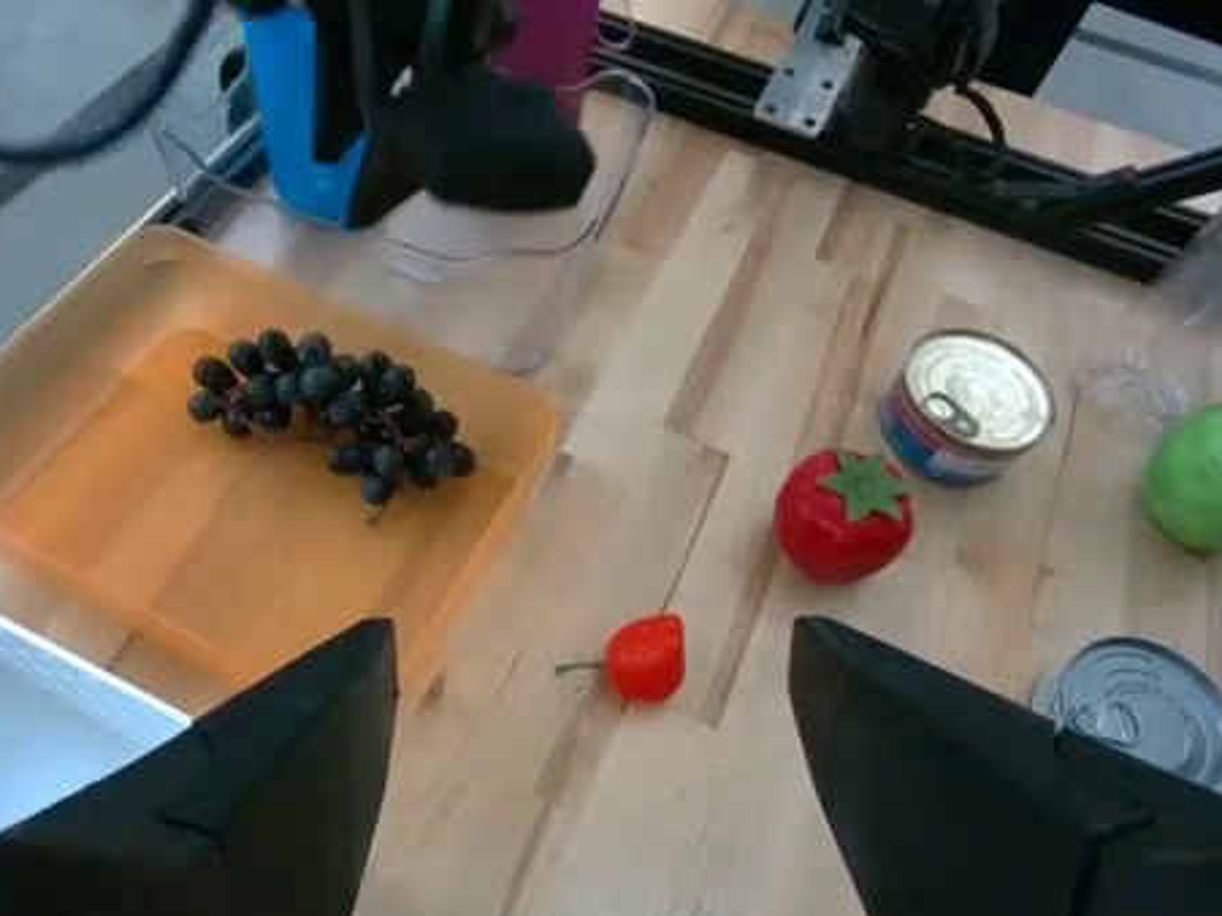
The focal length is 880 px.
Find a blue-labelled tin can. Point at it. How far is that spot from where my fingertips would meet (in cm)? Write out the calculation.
Where the fingertips would meet: pixel (601, 649), depth ~ 11.0 cm
Blue-labelled tin can: pixel (965, 405), depth ~ 48.1 cm
Forward = object depth - fingertip depth = 48.1 - 11.0 = 37.1 cm
Right of the fingertips ~ 23.6 cm
Down from the fingertips ~ -6.9 cm
Total distance = sqrt(forward**2 + right**2 + down**2) = sqrt(37.1**2 + 23.6**2 + (-6.9)**2) = 44.5 cm
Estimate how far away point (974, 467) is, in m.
0.482
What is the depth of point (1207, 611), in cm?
47.0
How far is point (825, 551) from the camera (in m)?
0.426
